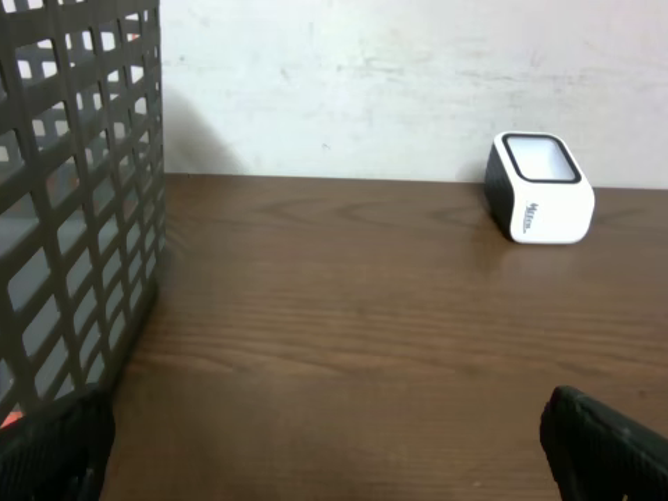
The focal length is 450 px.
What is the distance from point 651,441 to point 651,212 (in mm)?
617

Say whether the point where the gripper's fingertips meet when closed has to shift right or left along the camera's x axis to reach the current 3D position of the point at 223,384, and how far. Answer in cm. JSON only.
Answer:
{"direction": "left", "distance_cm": 7.1}

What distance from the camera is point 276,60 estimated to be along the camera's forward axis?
0.541 m

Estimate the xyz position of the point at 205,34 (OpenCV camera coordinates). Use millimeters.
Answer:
(-150, -252, 522)

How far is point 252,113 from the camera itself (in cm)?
57.3

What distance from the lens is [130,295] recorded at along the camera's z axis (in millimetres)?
309

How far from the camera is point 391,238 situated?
18.73 inches

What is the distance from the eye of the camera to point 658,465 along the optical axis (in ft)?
0.214

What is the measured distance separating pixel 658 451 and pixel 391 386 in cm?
25.1

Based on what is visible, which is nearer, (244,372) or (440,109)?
(244,372)

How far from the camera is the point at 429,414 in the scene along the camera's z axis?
0.293 metres

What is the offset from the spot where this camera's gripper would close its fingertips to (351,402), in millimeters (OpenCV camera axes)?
(14, 66, 201)

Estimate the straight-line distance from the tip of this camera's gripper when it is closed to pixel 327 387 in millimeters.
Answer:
219

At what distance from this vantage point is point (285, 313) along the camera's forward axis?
0.366m

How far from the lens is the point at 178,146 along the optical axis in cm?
59.3

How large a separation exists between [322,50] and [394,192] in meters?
0.192

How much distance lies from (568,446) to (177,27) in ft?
1.867

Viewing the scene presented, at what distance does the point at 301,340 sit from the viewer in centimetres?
34.1

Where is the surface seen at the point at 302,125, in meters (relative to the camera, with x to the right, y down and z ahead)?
(-0.041, -0.161, 0.585)

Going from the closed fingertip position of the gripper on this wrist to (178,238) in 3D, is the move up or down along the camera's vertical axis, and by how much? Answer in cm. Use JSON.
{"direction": "up", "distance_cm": 4.6}

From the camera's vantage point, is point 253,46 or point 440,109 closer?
point 253,46

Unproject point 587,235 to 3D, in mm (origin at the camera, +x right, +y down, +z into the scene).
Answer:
(284, -16, 508)

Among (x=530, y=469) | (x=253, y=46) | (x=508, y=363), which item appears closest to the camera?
(x=530, y=469)

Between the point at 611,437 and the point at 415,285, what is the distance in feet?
1.098

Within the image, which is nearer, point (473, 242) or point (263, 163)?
point (473, 242)

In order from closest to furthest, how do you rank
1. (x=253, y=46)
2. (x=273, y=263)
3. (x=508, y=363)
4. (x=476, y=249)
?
1. (x=508, y=363)
2. (x=273, y=263)
3. (x=476, y=249)
4. (x=253, y=46)

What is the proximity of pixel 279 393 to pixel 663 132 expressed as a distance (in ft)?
2.041
